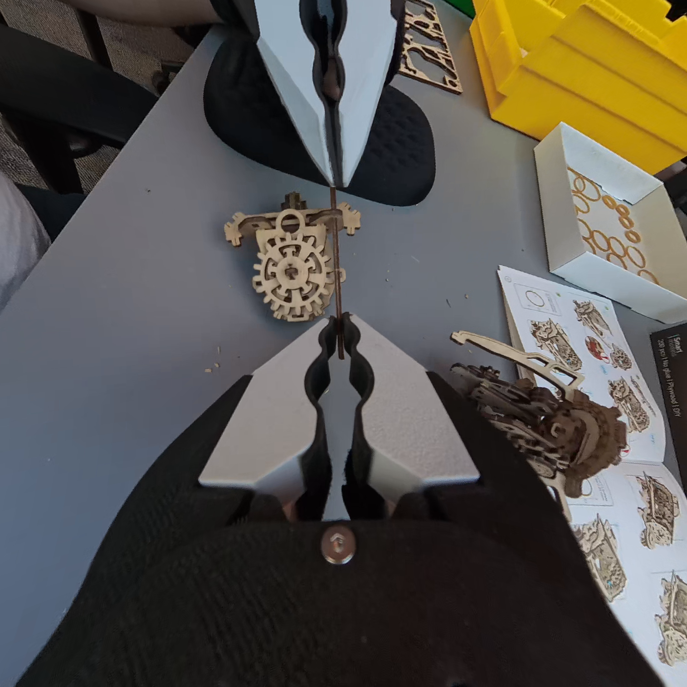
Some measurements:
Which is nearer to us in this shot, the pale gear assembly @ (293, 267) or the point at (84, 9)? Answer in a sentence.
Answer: The nearer one is the pale gear assembly @ (293, 267).
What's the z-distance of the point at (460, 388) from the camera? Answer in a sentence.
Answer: The point at (460, 388) sits about 19.9 centimetres away.
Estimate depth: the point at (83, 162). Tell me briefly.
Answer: Depth: 93.4 centimetres.
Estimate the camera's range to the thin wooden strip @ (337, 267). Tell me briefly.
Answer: Roughly 15.3 centimetres.
